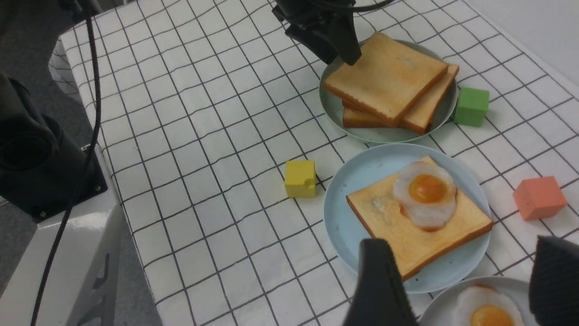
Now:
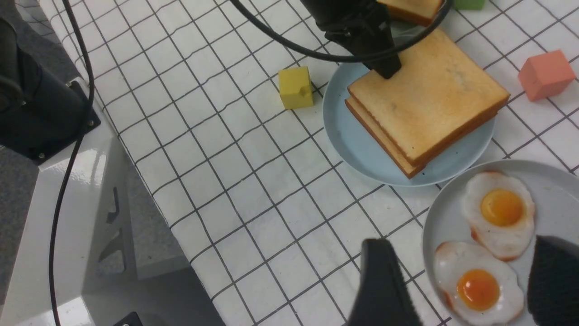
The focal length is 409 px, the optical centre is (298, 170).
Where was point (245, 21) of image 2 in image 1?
[261, 111]
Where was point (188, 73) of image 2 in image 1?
[200, 152]
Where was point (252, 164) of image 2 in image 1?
[248, 247]
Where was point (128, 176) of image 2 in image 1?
[124, 244]
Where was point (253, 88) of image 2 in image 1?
[260, 173]
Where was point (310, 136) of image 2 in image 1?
[309, 227]
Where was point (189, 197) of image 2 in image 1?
[180, 274]
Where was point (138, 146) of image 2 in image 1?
[139, 216]
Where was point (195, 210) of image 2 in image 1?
[184, 289]
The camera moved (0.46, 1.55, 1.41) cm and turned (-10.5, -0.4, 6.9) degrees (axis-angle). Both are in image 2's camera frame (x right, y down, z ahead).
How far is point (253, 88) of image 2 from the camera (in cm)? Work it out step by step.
Same point in image 1: (260, 173)
Lens distortion: small
Without the rotation = (260, 173) rotated by (10.5, 0.4, -6.9) degrees = (258, 102)
Shift in y = 102 - 88 = 14 px
Pixels from centre = 102 - 170 = -68 px
Depth = (focal length · move down - pixels from centre · move ahead) / shift = (409 · 1.55 - (-68) · 1.41) / 14 = (633.95 - (-95.88)) / 14 = 729.83 / 14 = 52.1 cm
